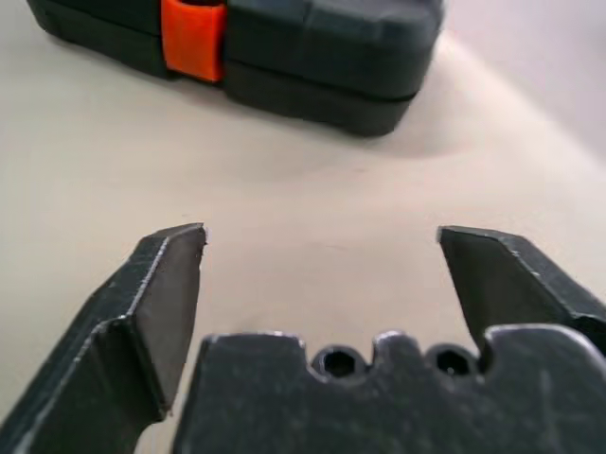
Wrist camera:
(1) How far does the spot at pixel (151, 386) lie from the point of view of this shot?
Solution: Maybe 6.5 cm.
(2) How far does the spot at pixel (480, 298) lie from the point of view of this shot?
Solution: Maybe 8.6 cm.
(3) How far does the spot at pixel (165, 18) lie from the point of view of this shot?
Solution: Maybe 18.1 cm.
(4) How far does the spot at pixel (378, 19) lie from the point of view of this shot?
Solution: Maybe 16.9 cm.
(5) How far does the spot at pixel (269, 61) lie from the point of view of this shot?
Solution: Maybe 18.3 cm.
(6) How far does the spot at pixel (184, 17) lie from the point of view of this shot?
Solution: Maybe 17.8 cm.
